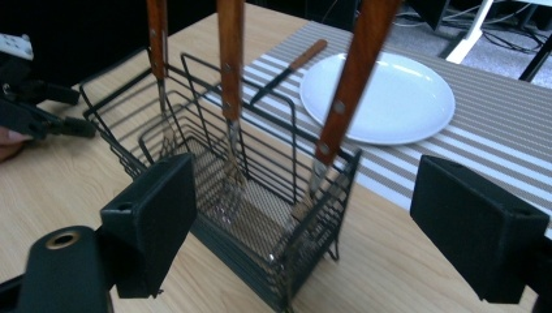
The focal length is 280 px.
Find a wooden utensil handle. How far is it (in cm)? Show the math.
Position in the image: (231, 63)
Edges: (220, 60), (242, 60)
Apparent size = 242 - 220 = 22 px
Real size ≈ 1.4 cm
Distance = focal length * real size / apparent size = 280 * 1.4 / 22 = 17.8 cm
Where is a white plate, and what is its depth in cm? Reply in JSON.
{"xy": [405, 110], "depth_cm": 37.8}
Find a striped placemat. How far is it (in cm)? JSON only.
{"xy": [495, 140], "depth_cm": 33.9}
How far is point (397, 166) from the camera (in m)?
0.322
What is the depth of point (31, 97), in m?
0.370
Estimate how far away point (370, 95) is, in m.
0.401
